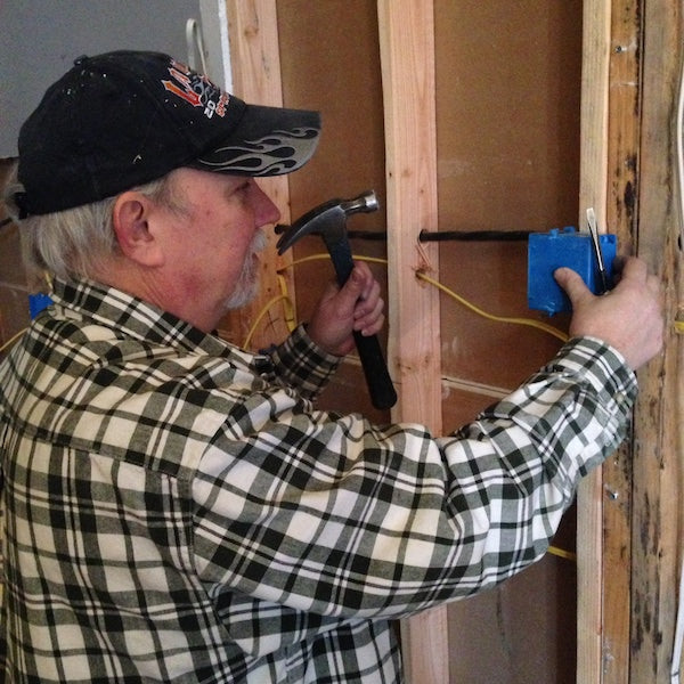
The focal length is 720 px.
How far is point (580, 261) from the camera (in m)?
0.89
